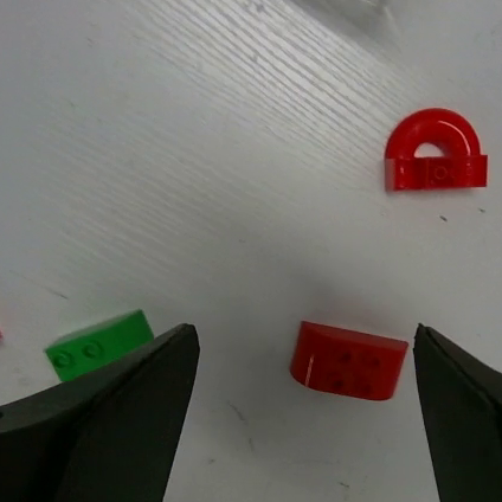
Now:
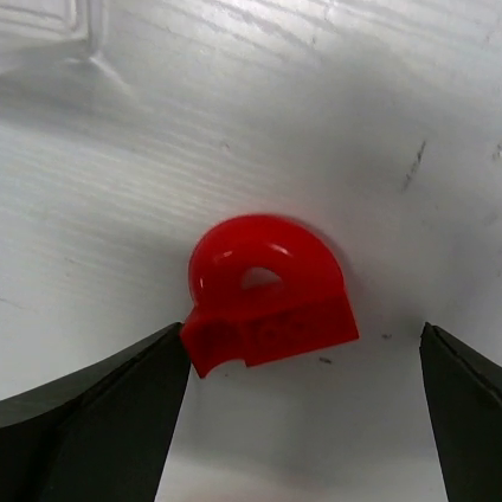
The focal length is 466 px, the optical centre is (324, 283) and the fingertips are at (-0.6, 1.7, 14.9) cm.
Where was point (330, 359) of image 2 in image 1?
[446, 218]
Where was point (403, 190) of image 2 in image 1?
out of view
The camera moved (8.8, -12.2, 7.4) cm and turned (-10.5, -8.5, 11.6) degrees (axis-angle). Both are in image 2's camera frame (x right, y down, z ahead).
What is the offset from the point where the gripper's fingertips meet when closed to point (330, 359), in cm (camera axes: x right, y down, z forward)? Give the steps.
Match in image 1: (446, 218)
Lens distortion: small
With the camera's turn undone = (446, 218) rotated by (10.5, 8.5, -11.6) degrees = (505, 89)
Disparity in y = 89 - 359 = -270 px
Pixels from centre = 89 - 283 = -194 px
Depth = (focal length * move down - pixels from centre * move ahead) / disparity = (466 * (-12.2) - (-194) * 7.4) / (-270) = (-5685.2 - (-1435.6)) / (-270) = -4249.6 / (-270) = 15.7 cm
Right of the camera = (x - centre x) * depth / focal length = (330 - 324) * 15.7 / 466 = 0.2 cm
Down from the camera = (y - centre y) * depth / focal length = (359 - 283) * 15.7 / 466 = 2.6 cm
From the fingertips = (right, down, depth) - fingertips = (0.2, 2.6, 15.7) - (-0.6, 1.7, 14.9) = (0.8, 0.9, 0.8) cm
Would closing now pinch that exact spot? maybe
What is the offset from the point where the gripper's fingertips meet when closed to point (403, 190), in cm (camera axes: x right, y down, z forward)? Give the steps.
Match in image 1: out of view, so can't triangulate
Depth by eye: about 13.3 cm
Right of the camera = (x - centre x) * depth / focal length = (403 - 324) * 13.3 / 466 = 2.3 cm
Down from the camera = (y - centre y) * depth / focal length = (190 - 283) * 13.3 / 466 = -2.7 cm
From the fingertips = (right, down, depth) - fingertips = (2.3, -2.7, 13.3) - (-0.6, 1.7, 14.9) = (2.9, -4.4, -1.6) cm
Would closing now pinch that exact spot? no
